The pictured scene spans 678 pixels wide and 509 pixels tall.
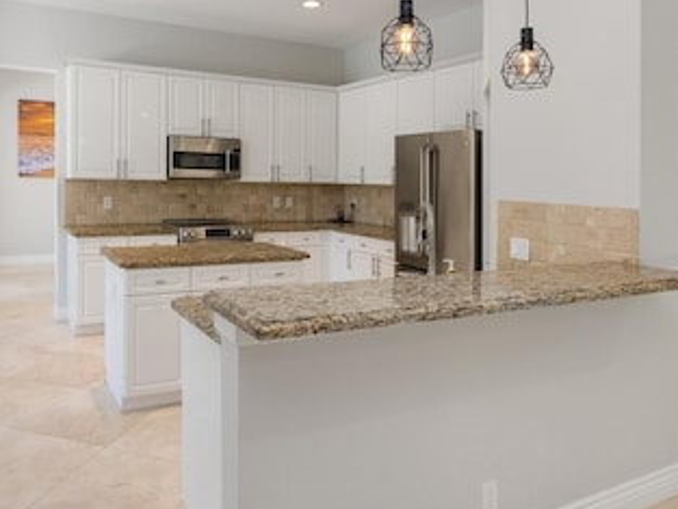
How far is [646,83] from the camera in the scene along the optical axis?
8.35 feet

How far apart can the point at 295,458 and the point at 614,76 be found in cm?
208

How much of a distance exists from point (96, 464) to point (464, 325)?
195 centimetres

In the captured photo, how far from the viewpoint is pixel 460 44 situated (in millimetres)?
5249

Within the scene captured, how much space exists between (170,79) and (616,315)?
14.1 ft

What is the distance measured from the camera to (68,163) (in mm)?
4956

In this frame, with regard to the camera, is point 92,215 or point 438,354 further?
point 92,215

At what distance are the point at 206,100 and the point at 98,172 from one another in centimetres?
126

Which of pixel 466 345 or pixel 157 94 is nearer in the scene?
pixel 466 345

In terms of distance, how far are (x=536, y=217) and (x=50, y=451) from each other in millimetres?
2726

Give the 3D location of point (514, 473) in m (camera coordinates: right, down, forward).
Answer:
(0.63, 0.79, 2.36)

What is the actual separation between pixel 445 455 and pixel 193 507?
0.95m

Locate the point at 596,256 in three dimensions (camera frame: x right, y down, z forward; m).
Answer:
(1.13, -0.01, 2.75)

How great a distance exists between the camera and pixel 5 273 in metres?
7.64

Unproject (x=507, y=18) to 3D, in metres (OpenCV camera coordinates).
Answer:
(0.88, -1.27, 3.04)

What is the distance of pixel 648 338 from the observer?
2.73 meters

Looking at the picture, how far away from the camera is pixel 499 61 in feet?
10.2

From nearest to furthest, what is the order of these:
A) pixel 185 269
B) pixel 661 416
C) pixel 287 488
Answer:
1. pixel 287 488
2. pixel 661 416
3. pixel 185 269

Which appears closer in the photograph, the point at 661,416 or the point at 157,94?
the point at 661,416

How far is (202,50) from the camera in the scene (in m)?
5.73

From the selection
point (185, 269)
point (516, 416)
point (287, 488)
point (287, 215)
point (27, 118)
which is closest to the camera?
point (287, 488)

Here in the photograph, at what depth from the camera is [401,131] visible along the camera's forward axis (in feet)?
17.6

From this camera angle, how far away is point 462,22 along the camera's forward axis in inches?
205
